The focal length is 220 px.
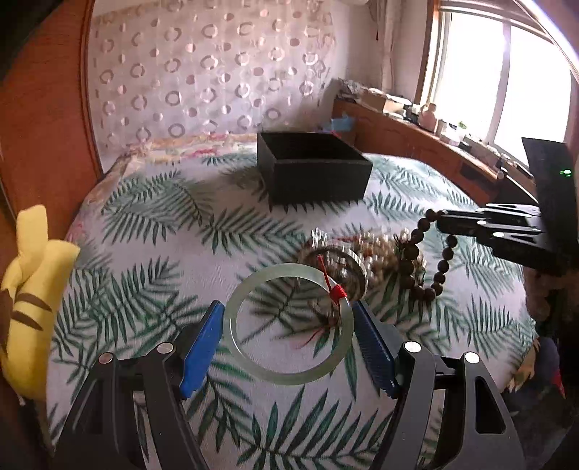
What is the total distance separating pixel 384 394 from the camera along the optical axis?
11.8cm

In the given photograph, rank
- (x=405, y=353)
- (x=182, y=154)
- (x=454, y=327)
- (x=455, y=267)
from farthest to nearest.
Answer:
(x=182, y=154) → (x=455, y=267) → (x=454, y=327) → (x=405, y=353)

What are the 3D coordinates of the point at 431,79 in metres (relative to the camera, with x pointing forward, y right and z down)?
(1.270, 1.295, -1.513)

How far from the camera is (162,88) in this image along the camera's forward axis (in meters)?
1.321

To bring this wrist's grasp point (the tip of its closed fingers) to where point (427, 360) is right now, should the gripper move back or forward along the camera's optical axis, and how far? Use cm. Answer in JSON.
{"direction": "back", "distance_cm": 7.1}

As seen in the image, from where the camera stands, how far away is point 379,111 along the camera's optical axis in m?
1.492

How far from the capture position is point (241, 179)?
303 millimetres

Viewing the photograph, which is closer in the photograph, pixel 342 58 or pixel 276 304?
pixel 276 304

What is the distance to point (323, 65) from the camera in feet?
5.340

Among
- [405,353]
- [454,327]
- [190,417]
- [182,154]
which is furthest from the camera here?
[182,154]

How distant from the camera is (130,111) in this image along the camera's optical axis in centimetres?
132.6

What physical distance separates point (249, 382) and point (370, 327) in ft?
0.284

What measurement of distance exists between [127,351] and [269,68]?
220.7cm

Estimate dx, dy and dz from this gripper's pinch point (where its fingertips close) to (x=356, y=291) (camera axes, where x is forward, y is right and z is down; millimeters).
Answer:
(49, 57, 3)

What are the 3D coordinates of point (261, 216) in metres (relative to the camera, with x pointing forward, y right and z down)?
(0.245, -0.031, -0.033)

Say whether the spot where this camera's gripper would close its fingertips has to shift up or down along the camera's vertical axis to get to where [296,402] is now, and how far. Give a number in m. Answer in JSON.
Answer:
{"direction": "down", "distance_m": 0.064}

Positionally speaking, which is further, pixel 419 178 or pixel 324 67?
pixel 324 67

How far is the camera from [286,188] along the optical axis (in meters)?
0.245

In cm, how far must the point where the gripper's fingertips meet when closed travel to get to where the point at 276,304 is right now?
4.0

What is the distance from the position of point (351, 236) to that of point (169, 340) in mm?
198

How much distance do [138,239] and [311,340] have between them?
0.201 meters

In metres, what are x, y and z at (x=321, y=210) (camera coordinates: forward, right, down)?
(0.264, 0.038, -0.043)

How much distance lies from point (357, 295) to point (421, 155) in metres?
1.532

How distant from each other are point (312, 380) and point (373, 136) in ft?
6.409

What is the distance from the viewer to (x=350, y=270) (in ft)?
0.608

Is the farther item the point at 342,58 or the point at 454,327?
the point at 342,58

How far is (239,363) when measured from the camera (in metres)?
0.106
